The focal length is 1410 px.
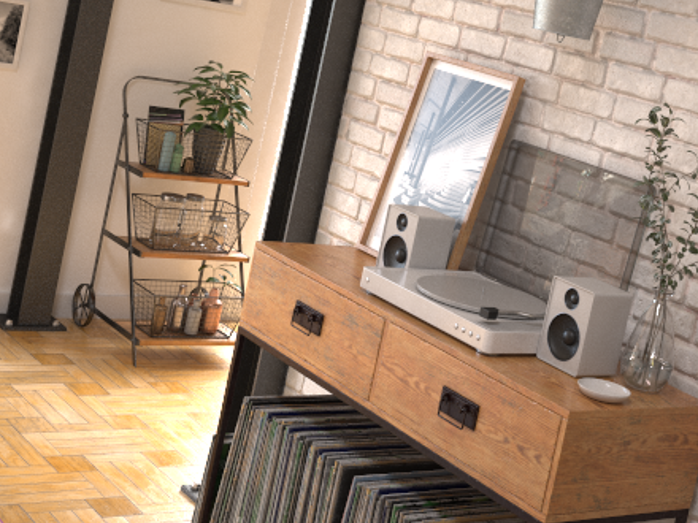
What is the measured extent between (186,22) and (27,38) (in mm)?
697

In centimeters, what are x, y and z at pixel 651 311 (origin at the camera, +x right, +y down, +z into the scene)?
(65, 11, 300)

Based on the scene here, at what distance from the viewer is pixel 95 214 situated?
244 inches

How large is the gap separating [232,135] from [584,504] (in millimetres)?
3420

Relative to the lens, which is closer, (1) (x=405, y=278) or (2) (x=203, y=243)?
(1) (x=405, y=278)

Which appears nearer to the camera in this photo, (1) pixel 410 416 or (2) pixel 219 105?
(1) pixel 410 416

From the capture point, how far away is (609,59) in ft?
11.0

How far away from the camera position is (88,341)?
19.6ft

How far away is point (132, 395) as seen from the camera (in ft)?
17.8

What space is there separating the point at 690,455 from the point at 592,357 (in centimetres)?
30

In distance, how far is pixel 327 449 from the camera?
11.6ft

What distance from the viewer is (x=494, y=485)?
9.72 ft

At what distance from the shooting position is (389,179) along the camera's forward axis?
3920 millimetres

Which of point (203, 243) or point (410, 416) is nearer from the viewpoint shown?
point (410, 416)

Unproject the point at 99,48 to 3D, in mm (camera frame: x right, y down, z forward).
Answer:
(-1012, -869, 5798)

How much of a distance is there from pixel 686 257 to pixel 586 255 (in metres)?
0.30

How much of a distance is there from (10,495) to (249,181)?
6.91 ft

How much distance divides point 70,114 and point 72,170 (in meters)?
0.23

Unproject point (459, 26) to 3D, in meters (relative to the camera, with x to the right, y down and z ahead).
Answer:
(0.30, -0.65, 3.86)

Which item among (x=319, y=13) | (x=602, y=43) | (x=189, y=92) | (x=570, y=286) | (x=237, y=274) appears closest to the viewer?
(x=570, y=286)

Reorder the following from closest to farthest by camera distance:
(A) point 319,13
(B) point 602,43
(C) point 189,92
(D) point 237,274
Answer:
(B) point 602,43, (A) point 319,13, (C) point 189,92, (D) point 237,274

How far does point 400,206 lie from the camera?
11.8 ft

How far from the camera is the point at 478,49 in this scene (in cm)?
378
